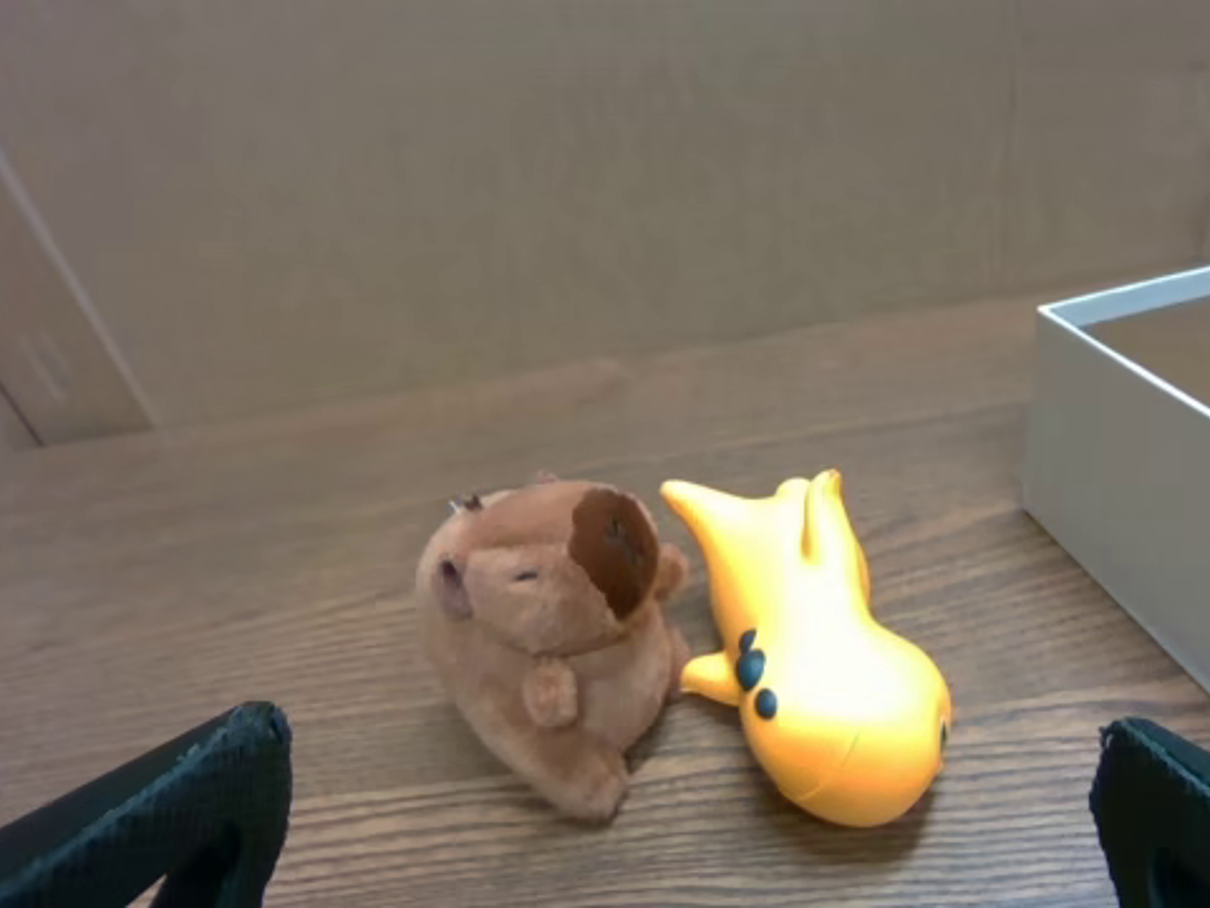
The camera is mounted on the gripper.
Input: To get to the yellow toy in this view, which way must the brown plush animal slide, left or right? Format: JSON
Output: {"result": "right"}
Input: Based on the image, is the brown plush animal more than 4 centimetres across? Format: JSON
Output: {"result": true}
